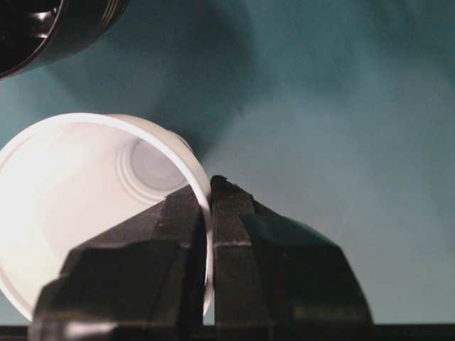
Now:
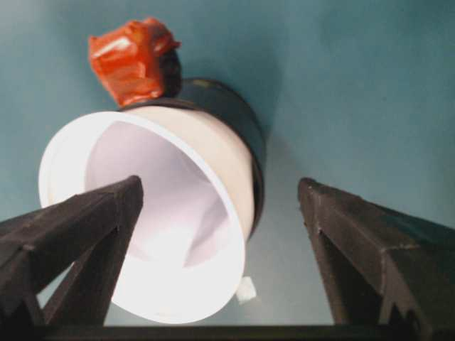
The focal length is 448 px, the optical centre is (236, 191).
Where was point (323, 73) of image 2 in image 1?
out of view
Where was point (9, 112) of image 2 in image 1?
out of view
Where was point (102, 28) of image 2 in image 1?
out of view
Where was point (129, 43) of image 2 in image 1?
out of view
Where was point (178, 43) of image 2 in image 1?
out of view
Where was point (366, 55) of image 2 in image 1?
out of view
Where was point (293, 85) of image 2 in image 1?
out of view
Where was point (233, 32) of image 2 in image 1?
out of view
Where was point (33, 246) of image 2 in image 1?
on the gripper
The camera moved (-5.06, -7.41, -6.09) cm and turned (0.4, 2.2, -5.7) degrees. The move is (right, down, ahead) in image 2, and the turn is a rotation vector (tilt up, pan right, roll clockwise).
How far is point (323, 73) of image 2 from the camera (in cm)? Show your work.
Same point in image 1: out of view, so can't triangulate
Depth by eye ≈ 21.5 cm
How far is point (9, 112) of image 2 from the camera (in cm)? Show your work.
Same point in image 1: out of view, so can't triangulate
Depth by eye ≈ 23.5 cm
